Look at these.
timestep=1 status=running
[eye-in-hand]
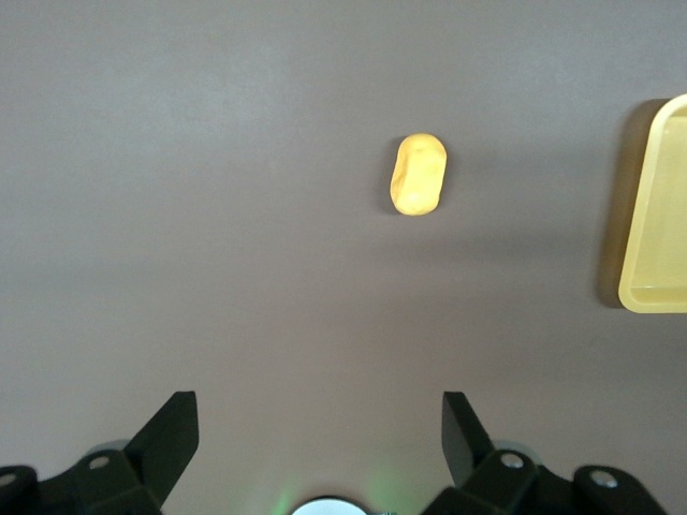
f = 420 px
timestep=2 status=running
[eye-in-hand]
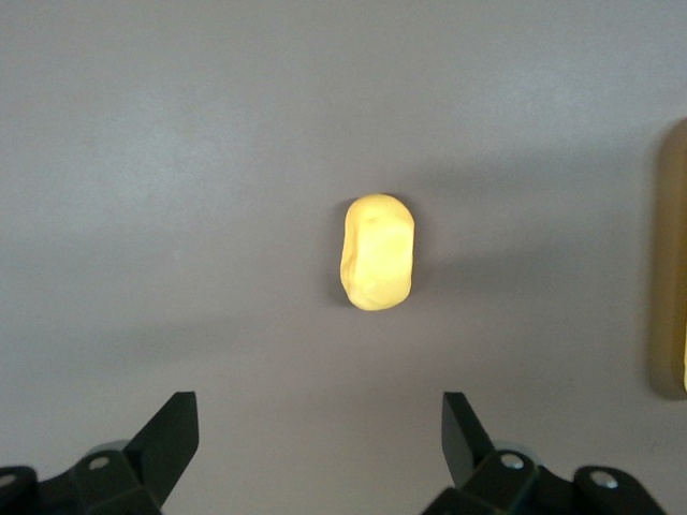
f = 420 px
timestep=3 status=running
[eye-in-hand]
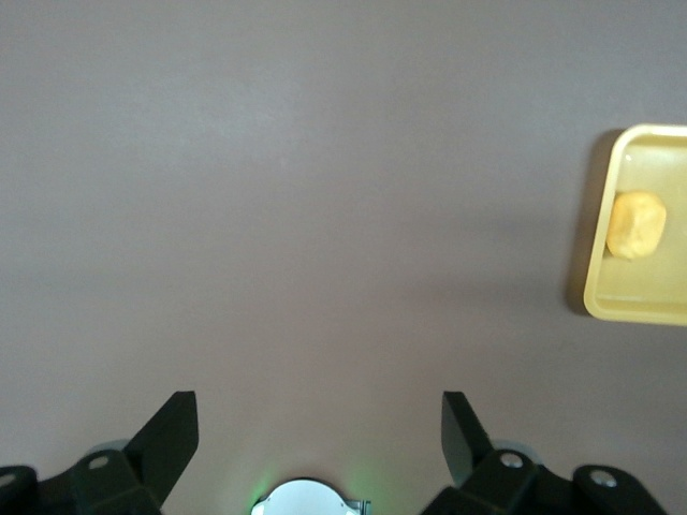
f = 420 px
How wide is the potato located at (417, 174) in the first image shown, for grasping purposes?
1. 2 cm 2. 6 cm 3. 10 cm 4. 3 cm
2

